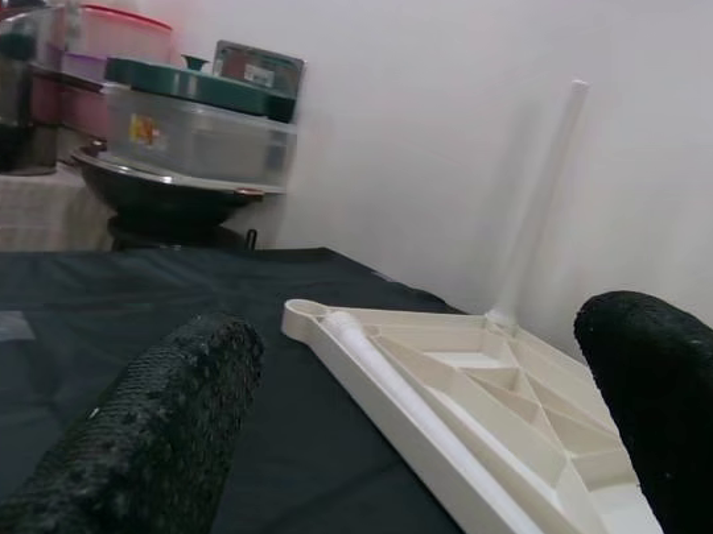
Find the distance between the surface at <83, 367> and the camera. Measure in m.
0.480 m

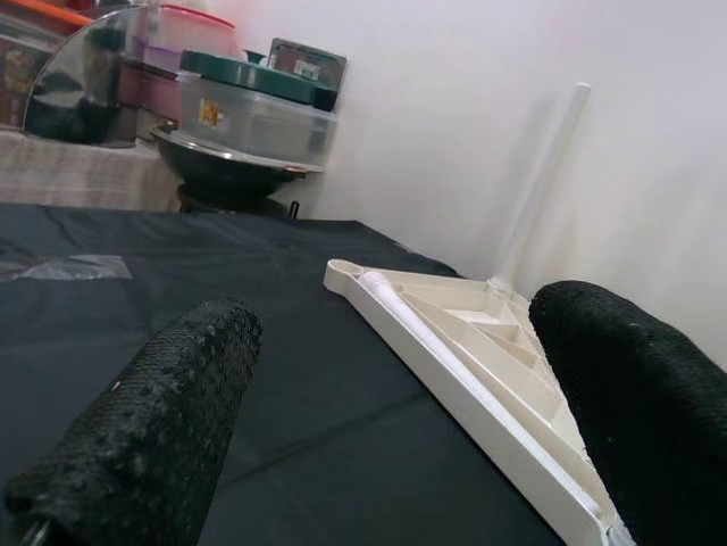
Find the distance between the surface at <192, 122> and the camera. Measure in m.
1.120 m

